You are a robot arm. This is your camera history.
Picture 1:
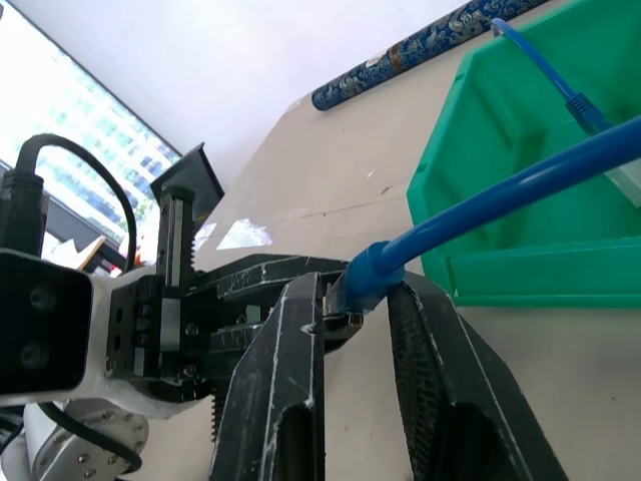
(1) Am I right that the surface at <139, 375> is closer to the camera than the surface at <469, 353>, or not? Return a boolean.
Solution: False
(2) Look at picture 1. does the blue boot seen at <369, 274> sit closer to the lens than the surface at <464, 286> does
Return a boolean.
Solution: True
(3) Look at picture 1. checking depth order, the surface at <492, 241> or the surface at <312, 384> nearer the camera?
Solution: The surface at <312, 384>.
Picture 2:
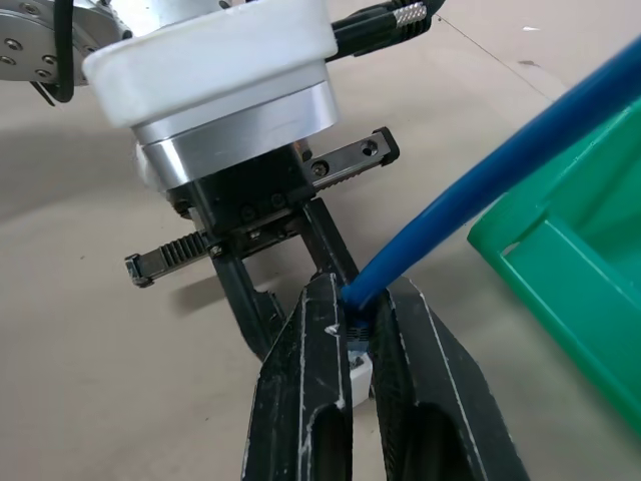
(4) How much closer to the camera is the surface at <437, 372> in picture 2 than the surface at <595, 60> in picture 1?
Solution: 15.7 cm.
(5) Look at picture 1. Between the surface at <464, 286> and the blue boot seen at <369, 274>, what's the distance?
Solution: About 13.3 cm.
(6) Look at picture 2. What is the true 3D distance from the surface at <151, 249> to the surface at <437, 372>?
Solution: About 14.9 cm.
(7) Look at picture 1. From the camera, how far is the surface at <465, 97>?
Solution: About 23.2 cm.
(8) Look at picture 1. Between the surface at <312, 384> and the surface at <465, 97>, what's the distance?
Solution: About 22.0 cm.
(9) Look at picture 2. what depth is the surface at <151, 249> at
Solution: About 17.7 cm.
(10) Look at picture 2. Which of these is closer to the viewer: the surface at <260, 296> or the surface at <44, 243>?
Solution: The surface at <260, 296>.
